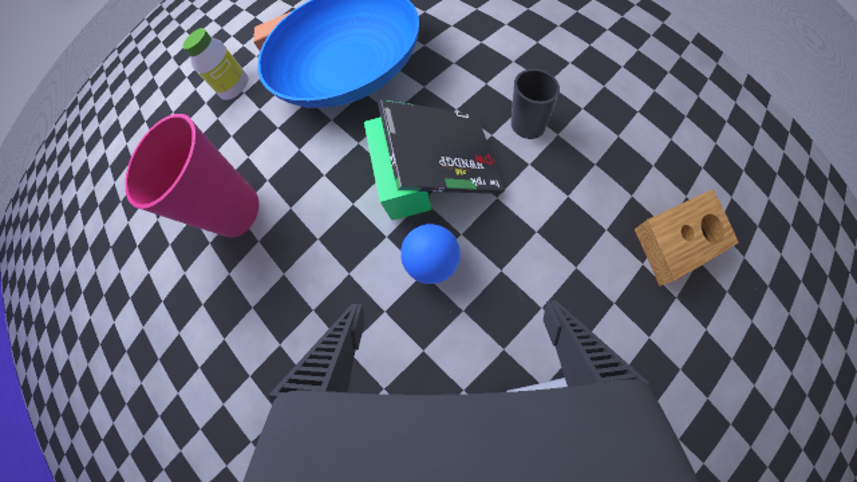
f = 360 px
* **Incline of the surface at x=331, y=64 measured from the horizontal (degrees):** 0
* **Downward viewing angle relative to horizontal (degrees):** 73
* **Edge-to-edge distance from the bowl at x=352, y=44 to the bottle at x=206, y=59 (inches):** 1.8
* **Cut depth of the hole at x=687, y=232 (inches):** 0.5
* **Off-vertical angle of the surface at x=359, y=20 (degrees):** 52
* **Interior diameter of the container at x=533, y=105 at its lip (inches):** 1.2
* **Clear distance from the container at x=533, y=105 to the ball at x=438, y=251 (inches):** 4.3
